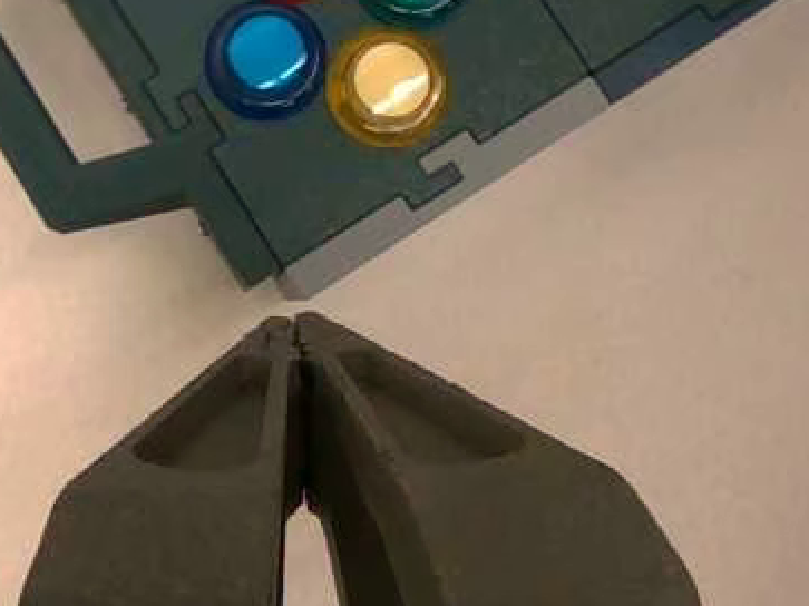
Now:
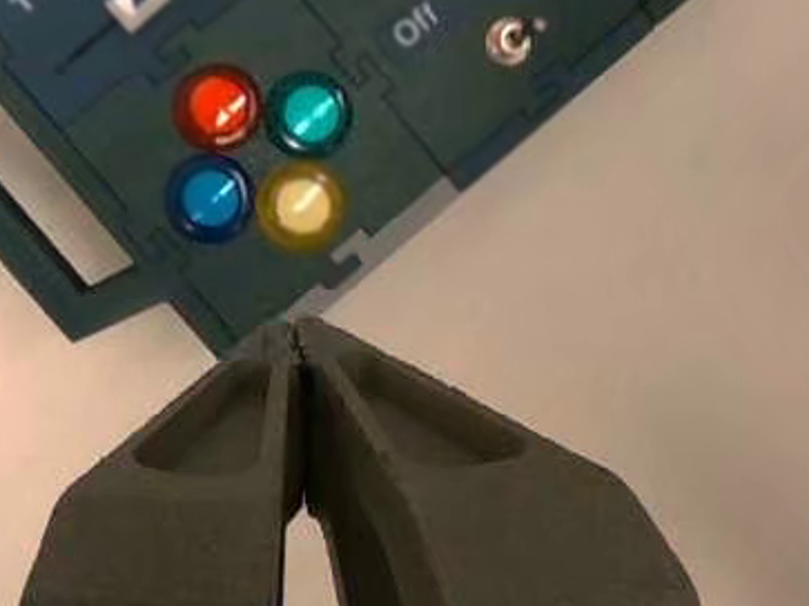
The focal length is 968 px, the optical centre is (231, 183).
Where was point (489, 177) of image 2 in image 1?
[627, 157]
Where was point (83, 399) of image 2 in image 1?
[64, 368]
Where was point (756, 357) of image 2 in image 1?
out of view
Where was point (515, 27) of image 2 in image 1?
out of view
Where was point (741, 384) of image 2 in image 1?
out of view
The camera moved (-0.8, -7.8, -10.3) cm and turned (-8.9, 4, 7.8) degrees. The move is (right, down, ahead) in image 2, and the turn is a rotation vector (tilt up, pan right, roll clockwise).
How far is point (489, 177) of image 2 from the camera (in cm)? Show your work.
Same point in image 1: (627, 157)
Lens distortion: small
Without the rotation = (627, 157) rotated by (8.9, -4, -7.8) degrees = (540, -41)
Parallax in y = -41 − 177 = -218 px
Pixels from centre = -41 − 183 = -224 px
Depth = (focal length × move down − pixels from centre × move ahead) ÷ parallax = (968 × (-7.8) − (-224) × (-10.3)) ÷ (-218) = (-7550.4 − 2307.2) ÷ (-218) = -9857.6 ÷ (-218) = 45.2 cm
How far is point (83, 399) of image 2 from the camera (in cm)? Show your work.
Same point in image 1: (64, 368)
Lens distortion: small
Without the rotation = (64, 368) rotated by (8.9, -4, -7.8) degrees = (14, 243)
Parallax in y = 243 − 399 = -156 px
Pixels from centre = 243 − 183 = 60 px
Depth = (focal length × move down − pixels from centre × move ahead) ÷ parallax = (968 × (-7.8) − 60 × (-10.3)) ÷ (-156) = (-7550.4 − (-618)) ÷ (-156) = -6932.4 ÷ (-156) = 44.4 cm
